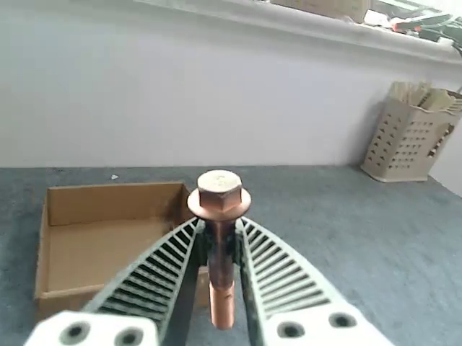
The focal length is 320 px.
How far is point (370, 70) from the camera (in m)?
0.581
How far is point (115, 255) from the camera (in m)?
0.347
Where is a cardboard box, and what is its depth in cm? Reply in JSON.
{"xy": [98, 227], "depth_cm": 37.9}
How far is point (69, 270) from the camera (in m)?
0.320
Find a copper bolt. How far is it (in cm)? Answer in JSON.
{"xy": [219, 201], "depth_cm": 11.1}
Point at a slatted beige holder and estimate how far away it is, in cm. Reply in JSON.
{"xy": [411, 136], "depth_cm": 60.7}
